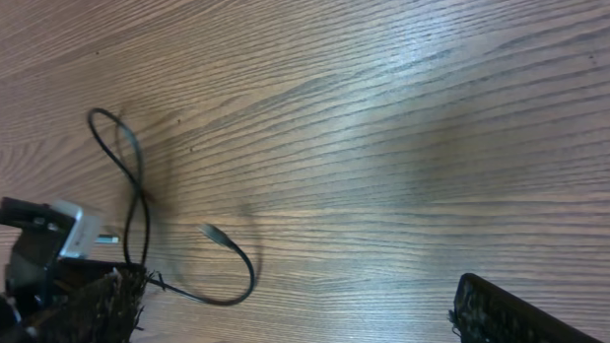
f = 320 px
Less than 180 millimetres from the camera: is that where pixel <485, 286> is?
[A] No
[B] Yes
B
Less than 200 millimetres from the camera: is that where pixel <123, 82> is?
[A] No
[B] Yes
A
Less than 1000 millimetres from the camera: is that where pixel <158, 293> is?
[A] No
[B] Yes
B
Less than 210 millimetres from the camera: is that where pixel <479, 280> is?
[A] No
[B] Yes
B
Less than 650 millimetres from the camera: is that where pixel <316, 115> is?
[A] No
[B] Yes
B
